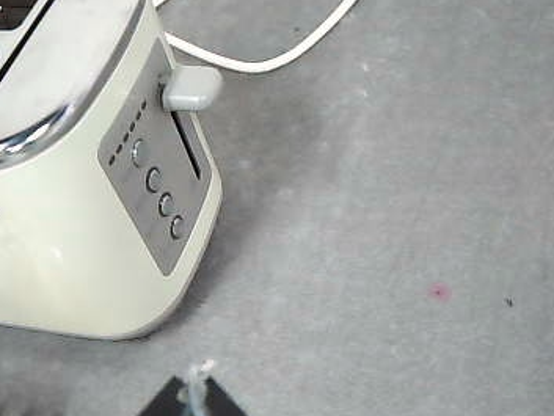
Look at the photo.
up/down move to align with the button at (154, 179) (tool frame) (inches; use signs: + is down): 1
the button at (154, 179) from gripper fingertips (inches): 10
